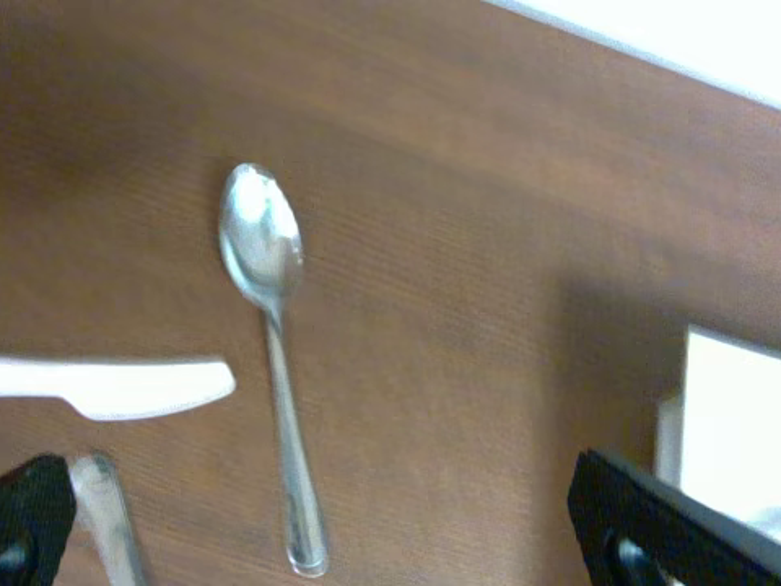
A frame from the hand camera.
From the wrist camera, does the metal spoon near column 261, row 238 show up left or right of the gripper? -> From what I can see, left.
Determine the axial distance between the fingertips and the metal spoon near column 261, row 238. -> It's 18.7 cm.
